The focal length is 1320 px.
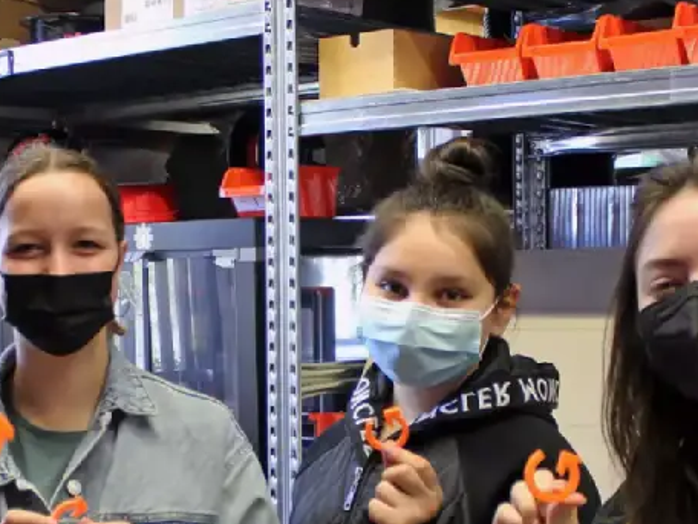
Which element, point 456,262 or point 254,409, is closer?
point 456,262

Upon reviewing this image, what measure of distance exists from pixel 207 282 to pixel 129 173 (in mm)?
1171

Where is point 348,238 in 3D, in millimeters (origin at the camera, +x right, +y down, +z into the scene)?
(-4, -42, 2481)

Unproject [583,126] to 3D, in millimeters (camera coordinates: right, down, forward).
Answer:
(446, -256, 2624)

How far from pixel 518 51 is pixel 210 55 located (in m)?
0.92

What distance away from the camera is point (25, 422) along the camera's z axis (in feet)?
5.29

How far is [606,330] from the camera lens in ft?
7.16

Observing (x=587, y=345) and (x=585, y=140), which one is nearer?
(x=587, y=345)

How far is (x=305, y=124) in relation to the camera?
240 centimetres

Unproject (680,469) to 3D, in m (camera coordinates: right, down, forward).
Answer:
(0.36, 0.23, 1.46)

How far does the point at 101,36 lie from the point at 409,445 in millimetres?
1366

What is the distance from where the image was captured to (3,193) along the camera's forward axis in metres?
1.64

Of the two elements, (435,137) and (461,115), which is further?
(435,137)

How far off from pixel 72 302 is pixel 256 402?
95 cm

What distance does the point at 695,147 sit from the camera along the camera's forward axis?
2726 mm

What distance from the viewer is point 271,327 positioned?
240 cm

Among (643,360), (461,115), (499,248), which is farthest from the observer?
(461,115)

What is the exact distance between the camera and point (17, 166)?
65.0 inches

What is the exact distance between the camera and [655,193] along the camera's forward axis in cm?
152

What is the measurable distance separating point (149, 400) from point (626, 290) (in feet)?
1.91

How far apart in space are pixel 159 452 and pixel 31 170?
0.38 metres

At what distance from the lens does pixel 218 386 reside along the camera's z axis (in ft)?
8.50

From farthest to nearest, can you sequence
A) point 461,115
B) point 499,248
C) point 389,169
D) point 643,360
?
1. point 389,169
2. point 461,115
3. point 499,248
4. point 643,360
